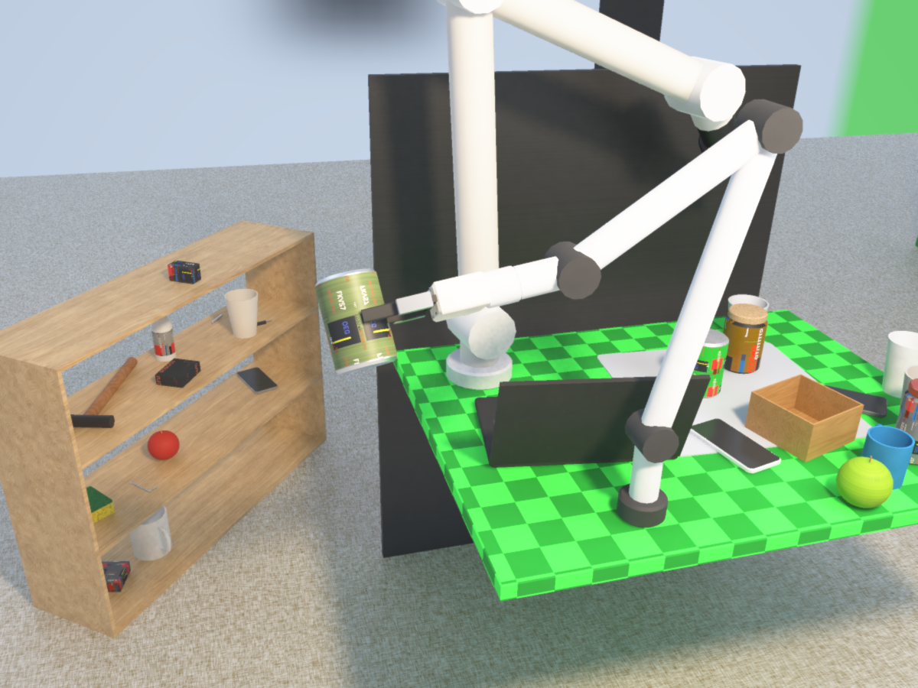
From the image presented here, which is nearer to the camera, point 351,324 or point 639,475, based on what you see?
point 351,324

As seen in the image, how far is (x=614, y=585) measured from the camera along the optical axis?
200.9cm

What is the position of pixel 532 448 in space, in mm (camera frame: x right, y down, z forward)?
(112, 160, 1307)

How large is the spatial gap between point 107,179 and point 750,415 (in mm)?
4680

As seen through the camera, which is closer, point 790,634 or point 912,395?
point 912,395

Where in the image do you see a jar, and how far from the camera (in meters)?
(745,337), 1.596 meters

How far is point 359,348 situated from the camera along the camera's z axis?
37.67 inches

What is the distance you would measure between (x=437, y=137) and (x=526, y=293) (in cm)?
75.4

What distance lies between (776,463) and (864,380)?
15.94 inches

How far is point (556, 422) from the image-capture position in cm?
126.6

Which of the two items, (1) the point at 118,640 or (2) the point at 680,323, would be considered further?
(1) the point at 118,640

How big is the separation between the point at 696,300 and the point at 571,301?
82.9cm

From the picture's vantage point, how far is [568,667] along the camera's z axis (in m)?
1.783

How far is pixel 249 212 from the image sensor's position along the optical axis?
4602mm

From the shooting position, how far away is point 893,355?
5.059ft

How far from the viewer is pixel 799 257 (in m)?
4.096

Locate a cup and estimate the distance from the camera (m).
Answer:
(899, 360), 1.534 m

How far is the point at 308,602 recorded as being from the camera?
1.944 m

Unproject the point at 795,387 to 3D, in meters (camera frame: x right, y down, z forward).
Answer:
(0.589, 0.076, 1.490)
